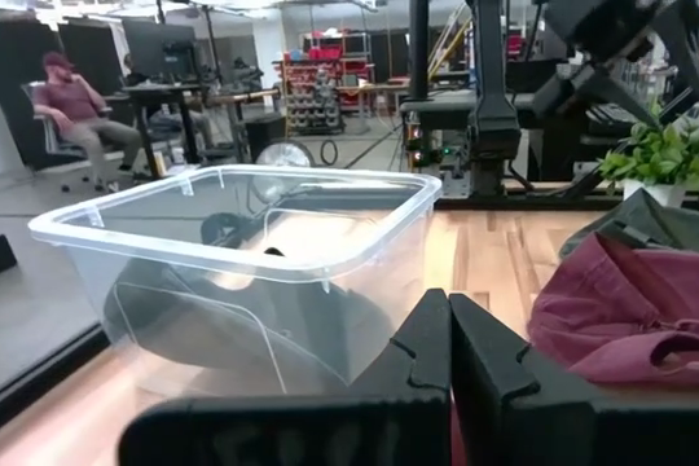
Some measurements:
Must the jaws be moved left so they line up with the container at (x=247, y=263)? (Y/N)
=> Y
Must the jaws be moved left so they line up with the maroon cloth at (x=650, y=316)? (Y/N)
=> N
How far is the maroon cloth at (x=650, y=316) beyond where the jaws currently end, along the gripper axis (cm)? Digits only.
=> 21.4
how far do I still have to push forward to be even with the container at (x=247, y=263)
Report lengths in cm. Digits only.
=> 10.9
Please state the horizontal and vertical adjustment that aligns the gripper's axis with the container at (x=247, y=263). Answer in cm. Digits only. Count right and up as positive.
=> (-10.0, -3.5)
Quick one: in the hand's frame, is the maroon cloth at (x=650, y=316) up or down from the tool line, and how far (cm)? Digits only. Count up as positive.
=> -12.9
